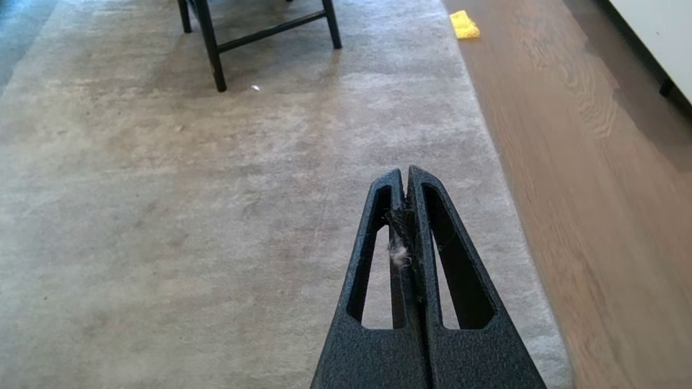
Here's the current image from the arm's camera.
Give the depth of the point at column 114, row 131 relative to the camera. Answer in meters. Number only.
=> 1.352
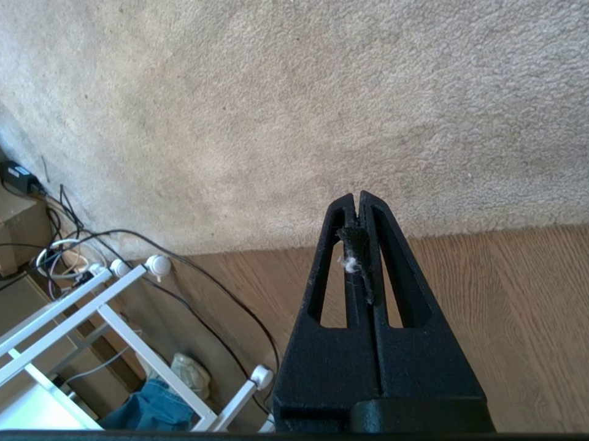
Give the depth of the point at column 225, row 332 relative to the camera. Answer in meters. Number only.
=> 0.950
